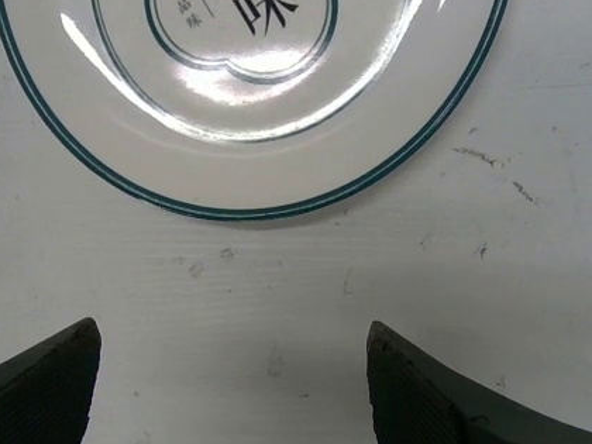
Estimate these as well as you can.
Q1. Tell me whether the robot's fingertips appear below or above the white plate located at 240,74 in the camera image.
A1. Below

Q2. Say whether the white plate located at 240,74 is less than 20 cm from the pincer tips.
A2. Yes

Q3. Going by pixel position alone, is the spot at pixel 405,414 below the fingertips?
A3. Yes

